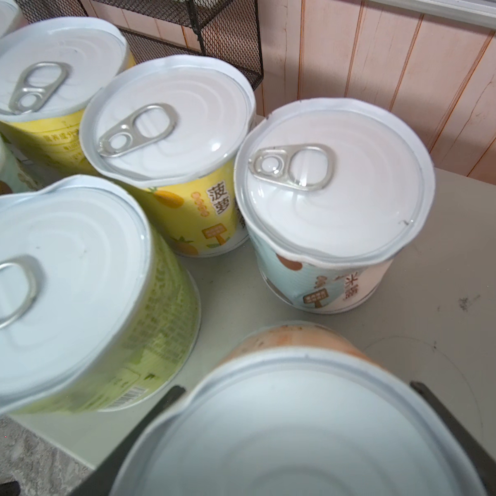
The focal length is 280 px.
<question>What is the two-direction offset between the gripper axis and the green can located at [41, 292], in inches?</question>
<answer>You'd move 3.0 inches to the left and 1.4 inches up.</answer>
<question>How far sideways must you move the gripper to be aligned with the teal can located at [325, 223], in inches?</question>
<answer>Maybe 0.5 inches to the right.</answer>
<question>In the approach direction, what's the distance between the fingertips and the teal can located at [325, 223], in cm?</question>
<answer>2.9 centimeters forward.</answer>
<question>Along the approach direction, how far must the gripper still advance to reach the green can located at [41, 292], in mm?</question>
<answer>11 millimeters forward.</answer>
